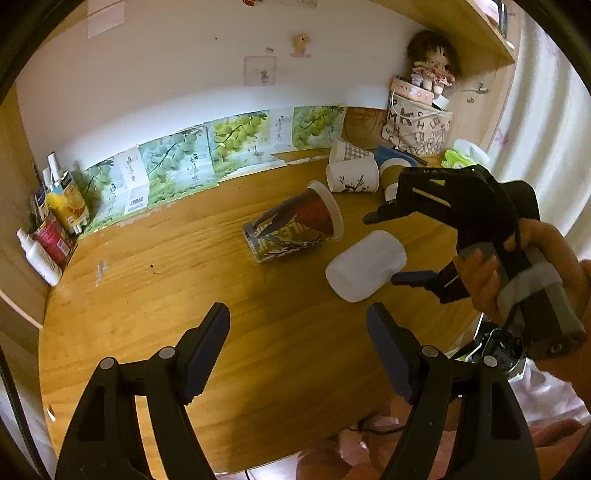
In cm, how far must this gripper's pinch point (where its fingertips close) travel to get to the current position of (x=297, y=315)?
13.4

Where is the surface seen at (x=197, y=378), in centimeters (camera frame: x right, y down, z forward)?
(-3.6, 4.8, 6.7)

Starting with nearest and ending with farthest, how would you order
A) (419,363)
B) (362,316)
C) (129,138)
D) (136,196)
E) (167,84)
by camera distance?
(419,363)
(362,316)
(167,84)
(129,138)
(136,196)

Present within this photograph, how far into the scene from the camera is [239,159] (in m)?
0.478

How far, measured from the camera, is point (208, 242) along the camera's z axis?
32.0 cm

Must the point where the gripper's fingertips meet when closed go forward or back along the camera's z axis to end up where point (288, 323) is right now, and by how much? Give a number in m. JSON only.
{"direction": "forward", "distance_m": 0.118}

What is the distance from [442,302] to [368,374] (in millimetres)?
114

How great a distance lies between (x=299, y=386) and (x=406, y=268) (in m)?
0.220

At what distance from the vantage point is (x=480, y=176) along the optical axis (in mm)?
126

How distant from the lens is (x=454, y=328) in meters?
0.242

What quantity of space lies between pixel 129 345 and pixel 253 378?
16.5cm

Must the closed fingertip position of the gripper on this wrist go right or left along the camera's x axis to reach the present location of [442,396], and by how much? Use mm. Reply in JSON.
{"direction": "right", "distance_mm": 44}

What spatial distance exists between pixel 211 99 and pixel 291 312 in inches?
16.71

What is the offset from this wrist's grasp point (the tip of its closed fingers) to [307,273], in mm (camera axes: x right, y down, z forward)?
(16, 0, 164)

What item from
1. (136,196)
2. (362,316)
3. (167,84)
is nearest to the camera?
(362,316)

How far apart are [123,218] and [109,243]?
6.5 centimetres

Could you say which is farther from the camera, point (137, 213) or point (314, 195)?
point (137, 213)

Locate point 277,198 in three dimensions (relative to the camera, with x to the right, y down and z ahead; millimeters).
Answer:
(-32, -84, 391)

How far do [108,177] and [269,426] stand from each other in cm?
54.2

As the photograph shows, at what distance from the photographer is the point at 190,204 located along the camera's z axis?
37.6 cm

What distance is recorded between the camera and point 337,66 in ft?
1.356

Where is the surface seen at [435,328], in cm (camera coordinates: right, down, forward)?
(18.3, 10.7, 24.4)

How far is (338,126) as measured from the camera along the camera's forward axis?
550 millimetres

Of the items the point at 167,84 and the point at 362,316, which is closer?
the point at 362,316

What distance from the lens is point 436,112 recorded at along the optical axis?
0.450 metres

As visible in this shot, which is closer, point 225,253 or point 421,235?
point 225,253

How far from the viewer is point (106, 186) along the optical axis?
364 mm
